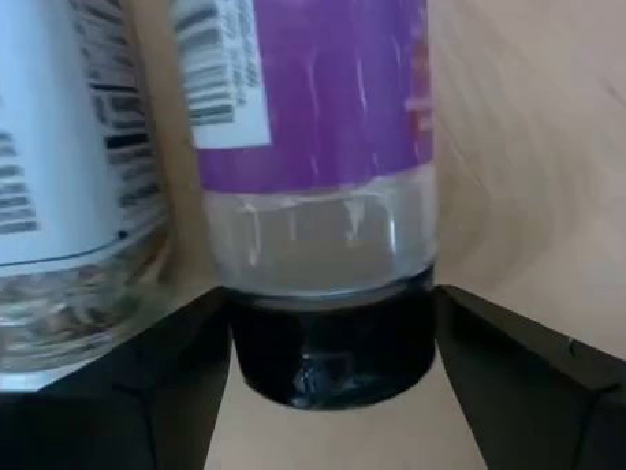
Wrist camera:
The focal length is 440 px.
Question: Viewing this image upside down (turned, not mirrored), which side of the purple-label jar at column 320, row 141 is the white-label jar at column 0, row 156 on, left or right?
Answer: Right.

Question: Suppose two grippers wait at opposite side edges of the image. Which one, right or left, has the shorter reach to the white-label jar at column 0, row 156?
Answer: Left.

